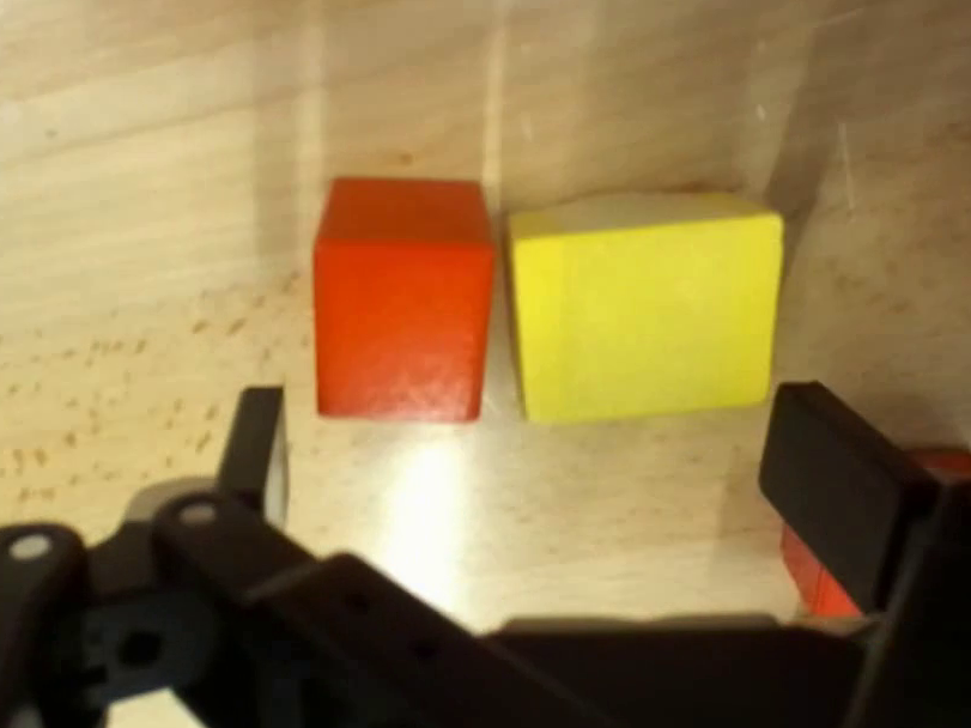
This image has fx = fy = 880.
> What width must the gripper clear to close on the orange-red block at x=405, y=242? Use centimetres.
My estimate is 2.7 cm.
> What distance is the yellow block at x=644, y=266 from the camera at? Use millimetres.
Depth: 131 mm.
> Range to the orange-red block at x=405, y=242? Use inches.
Roughly 5.2 in.
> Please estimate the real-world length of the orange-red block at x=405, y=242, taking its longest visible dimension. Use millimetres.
It comes to about 42 mm.
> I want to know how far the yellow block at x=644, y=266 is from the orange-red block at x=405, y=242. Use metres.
Roughly 0.036 m in a straight line.
